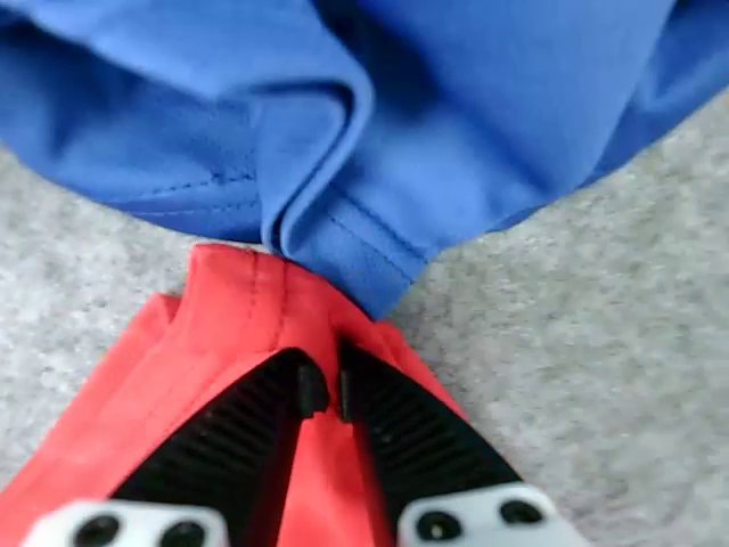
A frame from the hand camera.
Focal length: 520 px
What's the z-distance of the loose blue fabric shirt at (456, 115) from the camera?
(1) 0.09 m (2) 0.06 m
1
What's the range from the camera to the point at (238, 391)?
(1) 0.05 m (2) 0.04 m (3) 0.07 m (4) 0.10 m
4
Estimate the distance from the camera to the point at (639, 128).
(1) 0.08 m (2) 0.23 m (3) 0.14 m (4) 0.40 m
1
